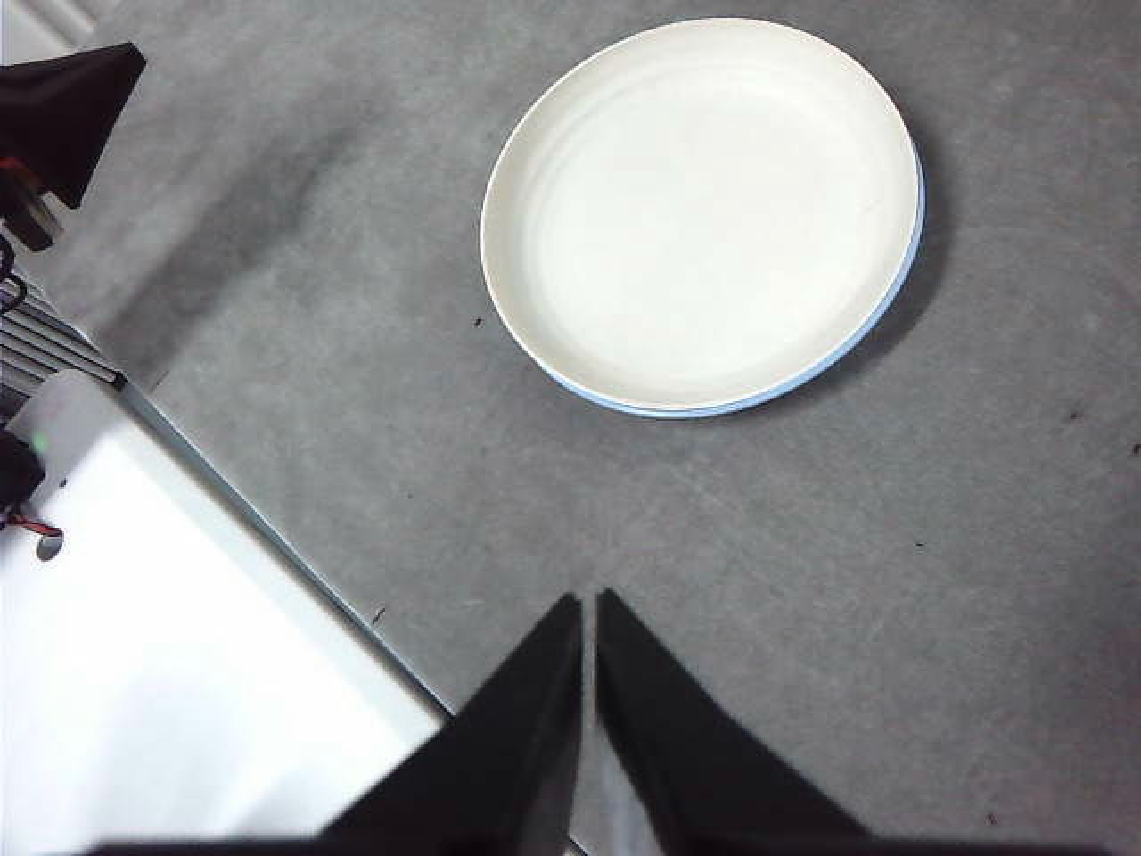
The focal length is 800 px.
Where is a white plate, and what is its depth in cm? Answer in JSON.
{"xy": [703, 205], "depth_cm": 40.2}
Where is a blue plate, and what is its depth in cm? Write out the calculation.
Pixel: (854, 339)
Opposite edges: (499, 319), (901, 118)
Size in the image = √((901 − 499)² + (319 − 118)²) = 449 px
Real size ≈ 20.2 cm
Distance from the camera = focal length × real size ÷ size in the image = 800 × 20.2 ÷ 449 = 36.0 cm
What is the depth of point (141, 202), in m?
0.55
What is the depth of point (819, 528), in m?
0.33
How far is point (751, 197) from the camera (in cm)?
39.4
